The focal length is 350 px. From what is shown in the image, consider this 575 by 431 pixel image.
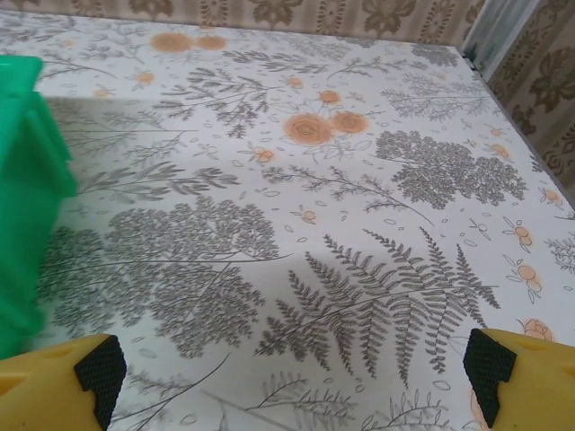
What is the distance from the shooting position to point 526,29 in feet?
1.369

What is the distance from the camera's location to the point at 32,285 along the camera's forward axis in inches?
7.27

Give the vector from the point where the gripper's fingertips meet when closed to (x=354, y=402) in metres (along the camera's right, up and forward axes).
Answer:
(0.032, -0.061, 0.086)

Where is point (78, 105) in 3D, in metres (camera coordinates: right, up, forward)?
(-0.173, 0.090, 0.285)

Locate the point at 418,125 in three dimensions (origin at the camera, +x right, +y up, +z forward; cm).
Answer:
(12.1, 8.5, 33.0)

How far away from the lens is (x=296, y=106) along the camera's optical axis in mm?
322

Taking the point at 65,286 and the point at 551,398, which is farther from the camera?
the point at 65,286

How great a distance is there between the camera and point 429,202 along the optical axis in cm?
27.1

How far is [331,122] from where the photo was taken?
314 mm

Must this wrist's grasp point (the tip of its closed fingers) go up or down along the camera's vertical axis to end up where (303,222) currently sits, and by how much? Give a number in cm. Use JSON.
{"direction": "up", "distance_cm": 3.1}

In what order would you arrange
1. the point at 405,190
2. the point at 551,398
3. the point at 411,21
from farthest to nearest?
the point at 411,21
the point at 405,190
the point at 551,398

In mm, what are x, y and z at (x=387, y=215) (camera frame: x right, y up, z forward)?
(72, 0, 258)

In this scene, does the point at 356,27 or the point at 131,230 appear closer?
the point at 131,230

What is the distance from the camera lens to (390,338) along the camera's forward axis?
0.202 meters

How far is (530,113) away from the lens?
1.358 feet

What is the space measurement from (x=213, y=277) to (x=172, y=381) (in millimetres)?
60

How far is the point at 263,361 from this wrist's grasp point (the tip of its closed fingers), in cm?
10.3

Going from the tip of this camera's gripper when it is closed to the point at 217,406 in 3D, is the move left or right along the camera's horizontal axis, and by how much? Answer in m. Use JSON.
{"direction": "left", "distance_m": 0.037}

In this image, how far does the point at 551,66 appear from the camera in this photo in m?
0.385

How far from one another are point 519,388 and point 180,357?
0.156 metres

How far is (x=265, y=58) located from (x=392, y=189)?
199 mm

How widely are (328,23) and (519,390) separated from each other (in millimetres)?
458

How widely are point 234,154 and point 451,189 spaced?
0.578ft

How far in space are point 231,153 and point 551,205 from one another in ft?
0.872

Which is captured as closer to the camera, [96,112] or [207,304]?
[207,304]

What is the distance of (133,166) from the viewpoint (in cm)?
25.4

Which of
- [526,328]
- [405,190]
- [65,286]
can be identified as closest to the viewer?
[65,286]
